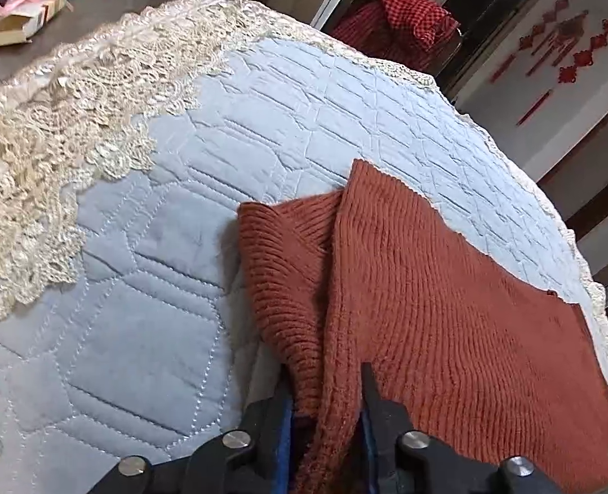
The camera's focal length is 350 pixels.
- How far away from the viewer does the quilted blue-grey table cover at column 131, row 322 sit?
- About 11.2 cm.
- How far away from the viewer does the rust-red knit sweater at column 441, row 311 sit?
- About 16.9 cm.
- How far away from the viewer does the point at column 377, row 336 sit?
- About 13.6 cm.
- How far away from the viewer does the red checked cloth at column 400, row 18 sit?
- About 82.4 cm.
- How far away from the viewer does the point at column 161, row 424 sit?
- About 9.5 cm.
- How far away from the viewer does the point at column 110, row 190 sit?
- About 14.2 cm.
